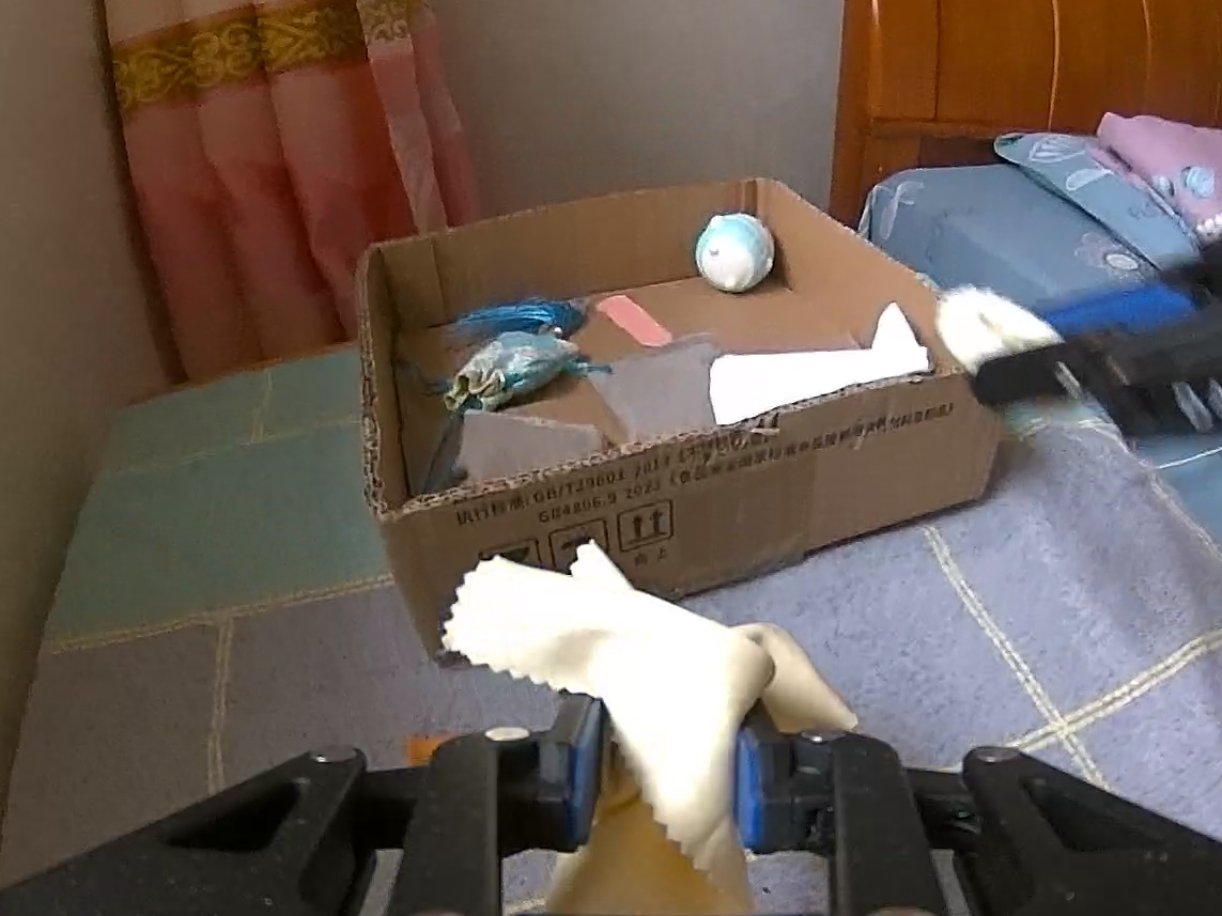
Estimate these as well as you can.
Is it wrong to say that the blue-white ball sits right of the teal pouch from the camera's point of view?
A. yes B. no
B

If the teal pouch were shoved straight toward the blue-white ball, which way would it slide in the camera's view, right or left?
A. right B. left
A

